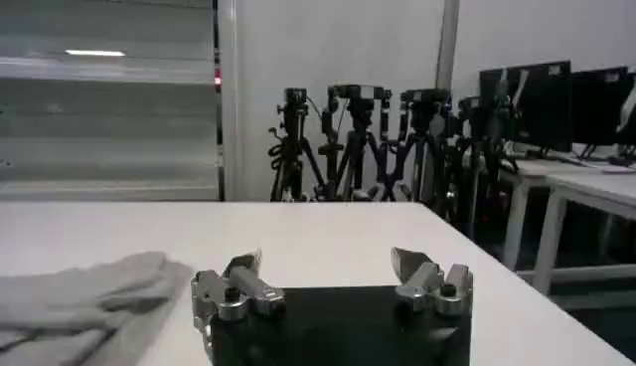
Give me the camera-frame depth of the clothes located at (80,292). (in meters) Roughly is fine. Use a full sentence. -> In camera coordinates, the clothes located at (80,292) has a depth of 0.36 m.
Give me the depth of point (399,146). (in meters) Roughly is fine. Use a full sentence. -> In camera coordinates, point (399,146) has a depth of 1.42 m.
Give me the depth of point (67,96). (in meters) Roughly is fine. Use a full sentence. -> In camera coordinates, point (67,96) has a depth of 1.26 m.
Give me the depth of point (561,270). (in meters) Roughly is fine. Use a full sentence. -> In camera coordinates, point (561,270) has a depth of 1.49 m.
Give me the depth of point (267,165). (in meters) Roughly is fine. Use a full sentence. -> In camera coordinates, point (267,165) has a depth of 1.64 m.
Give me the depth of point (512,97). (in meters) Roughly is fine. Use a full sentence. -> In camera coordinates, point (512,97) has a depth of 1.50 m.
